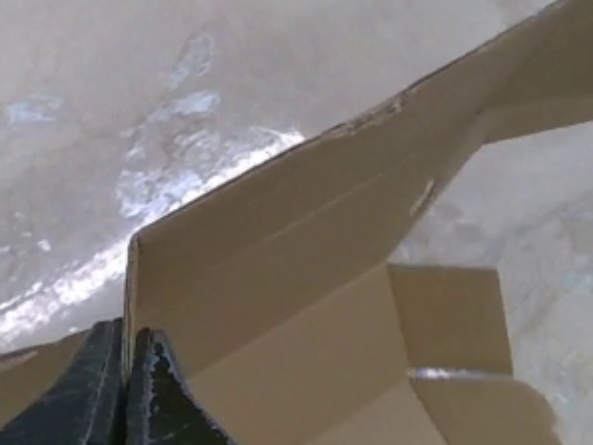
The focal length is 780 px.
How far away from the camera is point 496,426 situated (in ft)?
1.078

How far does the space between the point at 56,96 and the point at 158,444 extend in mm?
258

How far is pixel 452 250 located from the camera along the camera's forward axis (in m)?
0.361

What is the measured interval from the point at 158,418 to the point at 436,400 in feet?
0.817

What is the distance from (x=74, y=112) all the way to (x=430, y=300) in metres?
0.163

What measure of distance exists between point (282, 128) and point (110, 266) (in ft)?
0.323

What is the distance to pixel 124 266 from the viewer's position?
0.312 m

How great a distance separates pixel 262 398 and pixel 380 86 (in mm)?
158

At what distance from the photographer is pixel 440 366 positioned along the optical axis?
32.6 centimetres

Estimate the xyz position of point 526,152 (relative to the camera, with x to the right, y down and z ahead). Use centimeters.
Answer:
(10.6, -3.3, 38.7)

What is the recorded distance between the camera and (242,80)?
0.347 m

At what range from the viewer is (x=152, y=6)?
34.2cm

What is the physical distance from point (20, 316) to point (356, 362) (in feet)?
0.431

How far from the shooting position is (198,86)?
13.38 inches

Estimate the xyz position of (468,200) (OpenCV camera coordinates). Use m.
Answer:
(0.076, -0.010, 0.370)

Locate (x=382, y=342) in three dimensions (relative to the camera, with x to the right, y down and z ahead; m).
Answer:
(0.032, 0.047, 0.314)

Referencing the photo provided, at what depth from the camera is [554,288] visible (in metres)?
0.373

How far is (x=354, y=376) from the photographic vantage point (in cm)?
30.9
